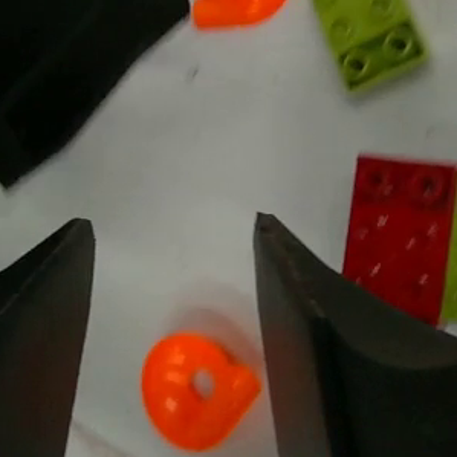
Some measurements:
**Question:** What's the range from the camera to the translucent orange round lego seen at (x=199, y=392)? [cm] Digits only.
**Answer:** 25.2

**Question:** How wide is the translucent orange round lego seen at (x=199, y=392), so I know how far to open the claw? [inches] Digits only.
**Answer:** 1.8

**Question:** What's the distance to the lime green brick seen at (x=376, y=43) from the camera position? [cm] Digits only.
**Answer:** 22.0

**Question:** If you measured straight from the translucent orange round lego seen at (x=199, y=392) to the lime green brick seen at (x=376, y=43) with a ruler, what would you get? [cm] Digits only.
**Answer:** 15.7

